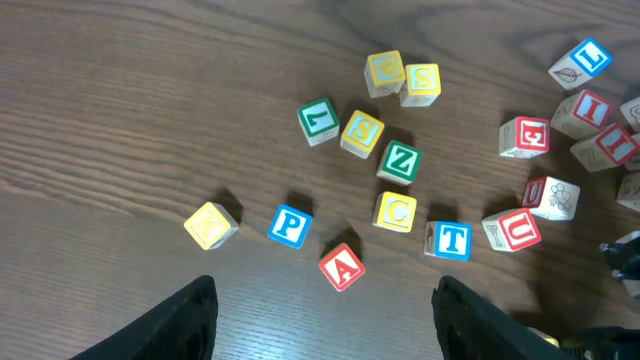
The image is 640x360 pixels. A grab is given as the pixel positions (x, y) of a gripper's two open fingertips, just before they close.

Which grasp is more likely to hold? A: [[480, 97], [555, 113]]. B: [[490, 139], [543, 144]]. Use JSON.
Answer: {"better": "B", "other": "misses"}

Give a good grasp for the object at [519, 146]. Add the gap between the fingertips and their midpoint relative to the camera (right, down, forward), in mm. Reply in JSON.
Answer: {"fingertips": [[481, 136], [553, 146]], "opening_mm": 71, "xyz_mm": [189, -38, 313]}

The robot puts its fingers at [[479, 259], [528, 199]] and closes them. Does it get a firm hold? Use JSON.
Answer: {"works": false, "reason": "blocked"}

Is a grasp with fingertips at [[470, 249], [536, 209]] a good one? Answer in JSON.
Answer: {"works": false, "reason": "blocked"}

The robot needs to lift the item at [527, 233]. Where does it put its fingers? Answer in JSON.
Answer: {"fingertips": [[479, 196], [529, 263]]}

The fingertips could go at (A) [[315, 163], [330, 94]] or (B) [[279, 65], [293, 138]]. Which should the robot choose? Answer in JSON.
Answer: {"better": "A", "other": "slips"}

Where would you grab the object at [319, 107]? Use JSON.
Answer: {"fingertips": [[292, 136], [343, 116]]}

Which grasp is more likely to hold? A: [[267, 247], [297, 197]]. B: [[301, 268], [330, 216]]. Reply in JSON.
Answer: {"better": "A", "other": "slips"}

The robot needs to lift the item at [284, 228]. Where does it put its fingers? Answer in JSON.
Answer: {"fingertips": [[266, 216], [318, 238]]}

